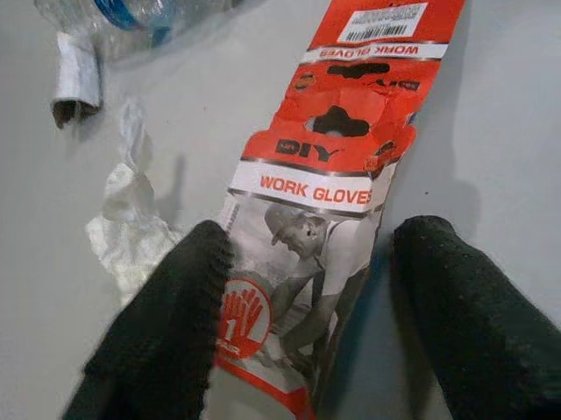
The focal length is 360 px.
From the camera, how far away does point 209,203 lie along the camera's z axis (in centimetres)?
14.6

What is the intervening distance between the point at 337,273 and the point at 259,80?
0.337 ft

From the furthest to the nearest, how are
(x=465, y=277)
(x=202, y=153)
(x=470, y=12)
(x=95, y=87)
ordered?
(x=95, y=87) → (x=202, y=153) → (x=470, y=12) → (x=465, y=277)

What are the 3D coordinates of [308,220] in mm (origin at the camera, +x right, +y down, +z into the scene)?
(6, 3, 95)

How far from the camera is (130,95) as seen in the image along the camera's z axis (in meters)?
0.21

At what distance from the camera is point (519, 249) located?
8.7 cm

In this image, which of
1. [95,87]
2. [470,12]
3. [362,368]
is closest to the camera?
[362,368]

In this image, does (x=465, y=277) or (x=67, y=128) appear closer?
(x=465, y=277)

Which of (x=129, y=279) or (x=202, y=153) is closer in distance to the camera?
(x=129, y=279)

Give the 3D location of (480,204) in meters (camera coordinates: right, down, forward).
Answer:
(0.053, -0.001, 0.096)

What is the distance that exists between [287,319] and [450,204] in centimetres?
5.6

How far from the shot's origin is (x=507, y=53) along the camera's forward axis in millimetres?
107

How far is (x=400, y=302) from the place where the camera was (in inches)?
3.76

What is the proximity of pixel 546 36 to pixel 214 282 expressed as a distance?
0.12 m

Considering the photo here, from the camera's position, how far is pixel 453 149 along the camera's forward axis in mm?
105

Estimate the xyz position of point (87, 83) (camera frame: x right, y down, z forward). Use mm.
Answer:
(-130, -83, 230)

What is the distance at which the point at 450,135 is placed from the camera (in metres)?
0.11

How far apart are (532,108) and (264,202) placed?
0.263ft

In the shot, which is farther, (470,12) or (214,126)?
(214,126)

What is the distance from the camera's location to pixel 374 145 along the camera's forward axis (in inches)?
3.86

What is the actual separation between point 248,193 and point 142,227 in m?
0.04

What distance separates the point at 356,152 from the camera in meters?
0.10
